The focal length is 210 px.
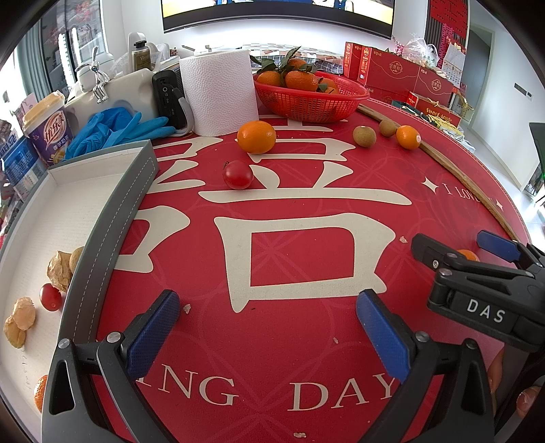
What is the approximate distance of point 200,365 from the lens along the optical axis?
0.091 metres

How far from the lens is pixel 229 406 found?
0.256 feet

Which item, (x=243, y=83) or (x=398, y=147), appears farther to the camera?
(x=398, y=147)

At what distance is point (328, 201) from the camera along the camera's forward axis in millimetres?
158

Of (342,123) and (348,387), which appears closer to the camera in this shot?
(348,387)

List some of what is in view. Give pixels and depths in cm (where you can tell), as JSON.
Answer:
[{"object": "grey-edged tray", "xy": [112, 218], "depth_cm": 11.9}, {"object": "red cherry tomato", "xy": [238, 174], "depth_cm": 15.2}, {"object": "orange", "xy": [467, 255]}, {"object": "paper roll", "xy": [218, 91], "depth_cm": 17.8}]

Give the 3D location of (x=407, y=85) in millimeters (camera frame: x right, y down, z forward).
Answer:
(952, -1006, 911)

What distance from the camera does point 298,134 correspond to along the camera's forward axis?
0.221 m

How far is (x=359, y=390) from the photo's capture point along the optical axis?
0.264ft

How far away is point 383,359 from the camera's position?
2.70 inches

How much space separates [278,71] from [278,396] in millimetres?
329

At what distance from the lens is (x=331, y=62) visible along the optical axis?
3.545 feet

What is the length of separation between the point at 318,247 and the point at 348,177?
0.277 ft

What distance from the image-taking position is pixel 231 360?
9.4cm

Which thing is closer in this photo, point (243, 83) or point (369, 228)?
point (369, 228)

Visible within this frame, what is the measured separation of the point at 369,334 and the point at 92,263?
6.52 inches

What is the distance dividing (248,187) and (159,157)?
0.119 meters

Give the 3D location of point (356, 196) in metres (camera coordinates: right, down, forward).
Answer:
(0.074, -0.031, 0.162)
